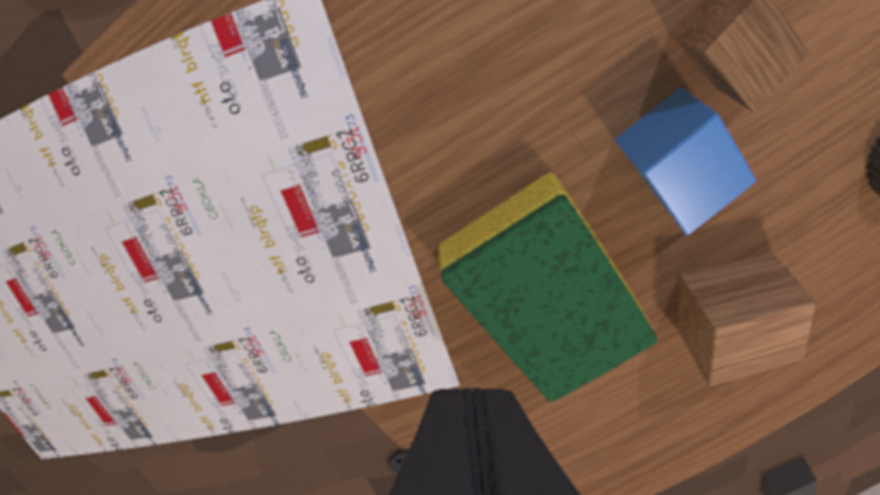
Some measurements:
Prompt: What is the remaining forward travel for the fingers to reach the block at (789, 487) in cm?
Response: Estimated 13.9 cm.

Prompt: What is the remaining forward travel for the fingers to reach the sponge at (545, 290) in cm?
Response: Estimated 12.2 cm.

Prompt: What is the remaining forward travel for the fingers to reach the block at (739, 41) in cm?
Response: Estimated 11.5 cm.

